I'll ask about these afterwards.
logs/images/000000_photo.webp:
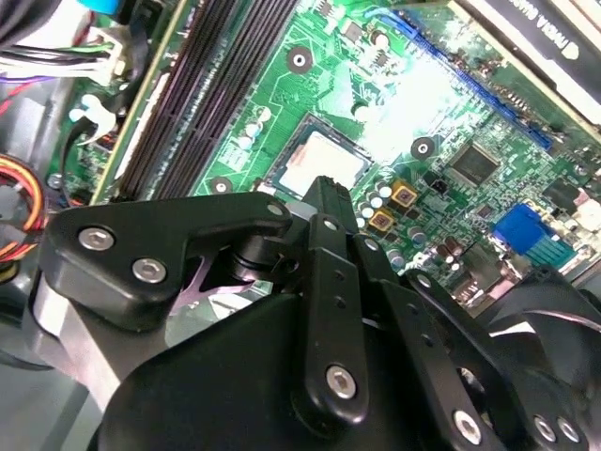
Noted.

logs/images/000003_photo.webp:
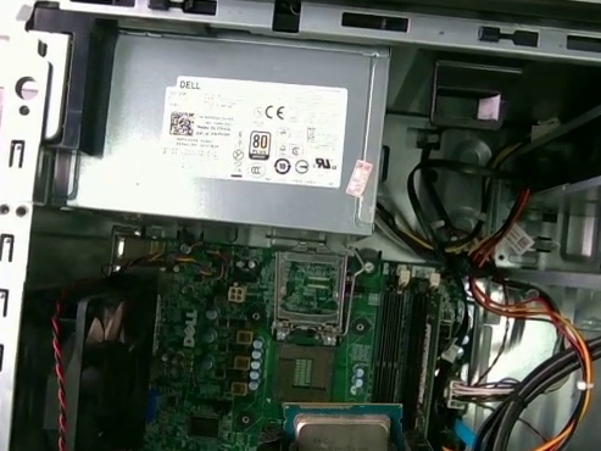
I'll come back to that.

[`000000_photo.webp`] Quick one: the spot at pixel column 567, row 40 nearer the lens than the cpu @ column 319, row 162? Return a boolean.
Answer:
true
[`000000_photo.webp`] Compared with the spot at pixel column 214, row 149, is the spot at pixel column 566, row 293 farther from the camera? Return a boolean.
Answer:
false
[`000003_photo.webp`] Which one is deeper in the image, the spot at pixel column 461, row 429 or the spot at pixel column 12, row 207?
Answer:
spot at pixel column 461, row 429
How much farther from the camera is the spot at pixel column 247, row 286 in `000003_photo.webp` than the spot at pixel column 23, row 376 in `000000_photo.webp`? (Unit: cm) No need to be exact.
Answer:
13
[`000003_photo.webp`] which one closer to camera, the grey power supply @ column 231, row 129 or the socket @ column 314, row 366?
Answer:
grey power supply
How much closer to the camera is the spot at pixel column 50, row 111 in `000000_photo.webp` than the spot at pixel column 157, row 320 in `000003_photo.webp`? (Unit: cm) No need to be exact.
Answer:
16
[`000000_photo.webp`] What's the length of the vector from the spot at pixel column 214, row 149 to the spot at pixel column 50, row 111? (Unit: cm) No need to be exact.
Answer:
8
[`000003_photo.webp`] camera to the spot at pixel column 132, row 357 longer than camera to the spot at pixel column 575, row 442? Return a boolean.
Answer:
false
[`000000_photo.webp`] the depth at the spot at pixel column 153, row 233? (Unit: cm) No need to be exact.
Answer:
8
